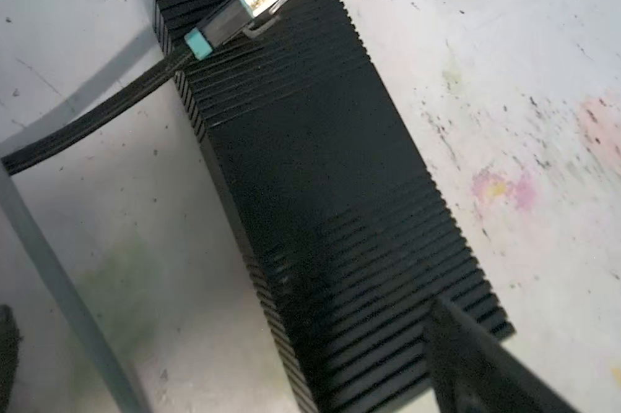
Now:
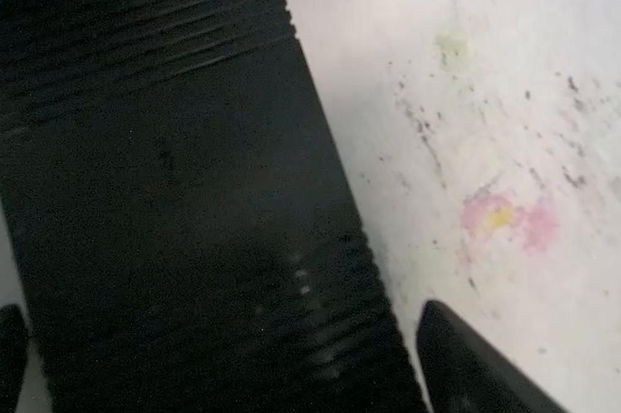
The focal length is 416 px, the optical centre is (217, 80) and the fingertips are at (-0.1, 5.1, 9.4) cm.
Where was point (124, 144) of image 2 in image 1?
[284, 128]
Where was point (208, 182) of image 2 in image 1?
[338, 149]
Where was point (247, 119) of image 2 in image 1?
[346, 113]
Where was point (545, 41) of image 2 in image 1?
[511, 74]
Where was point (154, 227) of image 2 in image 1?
[305, 177]
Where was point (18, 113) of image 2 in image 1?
[222, 111]
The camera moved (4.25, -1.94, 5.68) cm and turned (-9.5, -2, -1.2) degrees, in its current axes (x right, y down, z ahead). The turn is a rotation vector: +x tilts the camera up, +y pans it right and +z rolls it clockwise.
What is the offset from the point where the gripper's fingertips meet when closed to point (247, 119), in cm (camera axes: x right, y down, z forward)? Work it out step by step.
Match in image 1: (346, 113)
Lens distortion: small
Without the rotation = (346, 113) rotated by (9.5, 2, 1.2) degrees = (362, 47)
Parallax in x = 362 - 247 = 115 px
Pixels from centre = 362 - 217 = 145 px
Depth = (focal length * move right - pixels from centre * move ahead) / parallax = (416 * 4.25 - 145 * 5.68) / 115 = (1768 - 823.6) / 115 = 944.4 / 115 = 8.2 cm
Right of the camera = (x - centre x) * depth / focal length = (247 - 217) * 8.2 / 416 = 0.6 cm
Down from the camera = (y - centre y) * depth / focal length = (119 - 80) * 8.2 / 416 = 0.8 cm
From the fingertips = (right, down, depth) - fingertips = (0.6, 0.8, 8.2) - (-0.1, 5.1, 9.4) = (0.7, -4.3, -1.2) cm
Between the fingers? no
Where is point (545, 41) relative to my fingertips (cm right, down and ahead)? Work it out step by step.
Match in image 1: (511, 74)
Lens distortion: small, but non-square pixels can throw off triangulation
Depth by eye: about 12.2 cm
Right of the camera = (x - centre x) * depth / focal length = (545 - 217) * 12.2 / 416 = 9.6 cm
Down from the camera = (y - centre y) * depth / focal length = (41 - 80) * 12.2 / 416 = -1.1 cm
From the fingertips = (right, down, depth) - fingertips = (9.6, -1.1, 12.2) - (-0.1, 5.1, 9.4) = (9.7, -6.2, 2.8) cm
Between the fingers? no
